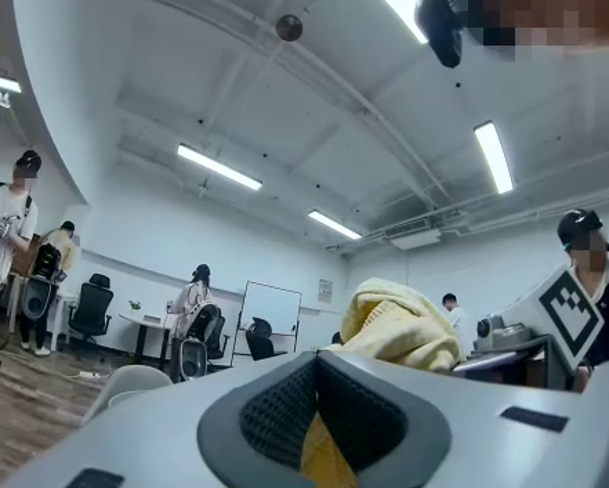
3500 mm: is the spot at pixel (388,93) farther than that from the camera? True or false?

false

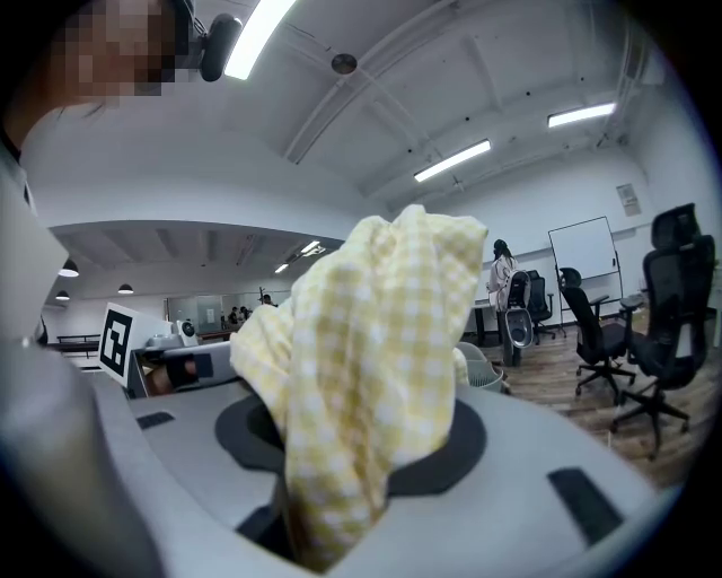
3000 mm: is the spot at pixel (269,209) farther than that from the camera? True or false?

false

